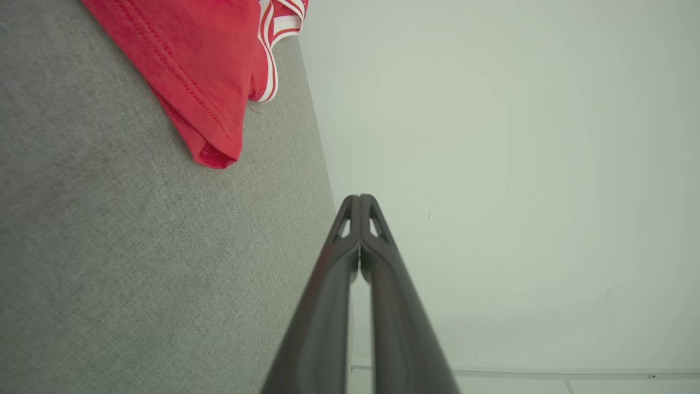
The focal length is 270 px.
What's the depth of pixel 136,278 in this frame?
Approx. 13.5 cm
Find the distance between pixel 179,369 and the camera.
Approx. 15.8 cm
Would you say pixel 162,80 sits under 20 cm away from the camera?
Yes
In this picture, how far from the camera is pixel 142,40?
Approx. 11.8 cm
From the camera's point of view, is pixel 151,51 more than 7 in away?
No
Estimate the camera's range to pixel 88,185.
Approx. 11.1 cm
